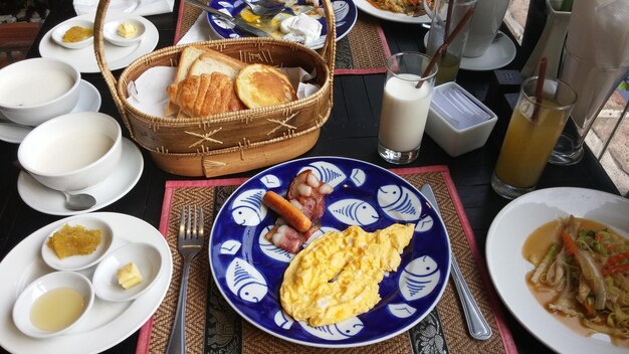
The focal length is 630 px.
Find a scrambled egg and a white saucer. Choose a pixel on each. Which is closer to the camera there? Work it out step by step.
Scrambled egg: pixel (342, 274), depth: about 66.5 cm
White saucer: pixel (98, 191), depth: about 75.1 cm
Comparison: 66.5 < 75.1
Answer: scrambled egg
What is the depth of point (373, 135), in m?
0.85
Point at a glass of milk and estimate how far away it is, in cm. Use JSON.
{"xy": [405, 107], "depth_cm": 76.1}
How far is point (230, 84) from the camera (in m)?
0.80
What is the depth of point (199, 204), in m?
0.76
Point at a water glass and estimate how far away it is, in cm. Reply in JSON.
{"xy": [532, 136], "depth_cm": 72.6}
